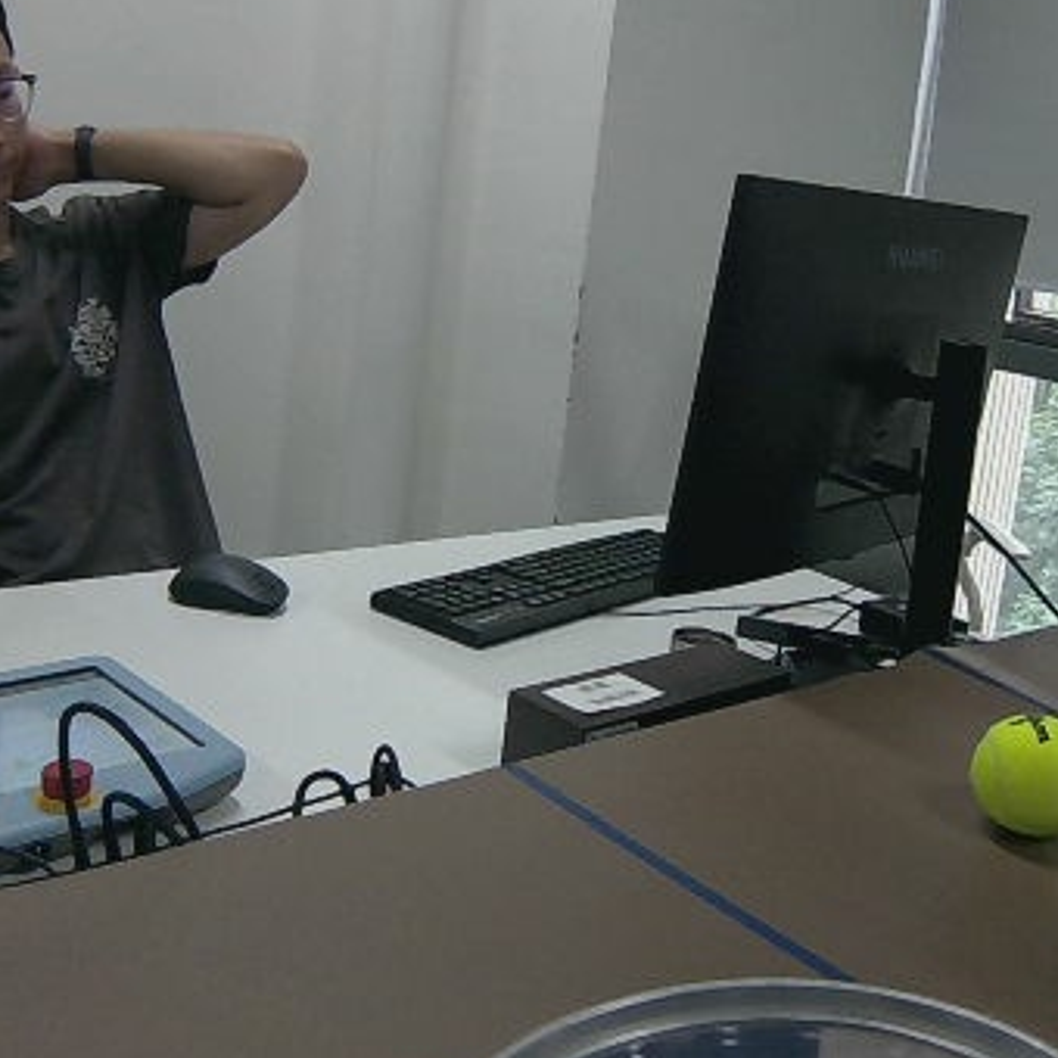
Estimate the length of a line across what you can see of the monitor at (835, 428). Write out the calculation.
Real span ≈ 31.6 cm
Endpoints: (810, 566), (879, 195)
Apparent span = √((879 − 810)² + (566 − 195)²) = 377 px
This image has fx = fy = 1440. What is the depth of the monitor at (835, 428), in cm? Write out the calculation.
Depth = focal length × real span / apparent span = 1440 × 31.6 / 377 = 120.7 cm
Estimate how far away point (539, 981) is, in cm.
61.3
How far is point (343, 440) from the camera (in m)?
2.711
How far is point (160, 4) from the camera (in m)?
2.502
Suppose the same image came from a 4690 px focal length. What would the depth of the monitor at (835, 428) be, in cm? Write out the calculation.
Depth = focal length × real span / apparent span = 4690 × 31.6 / 377 = 393.1 cm
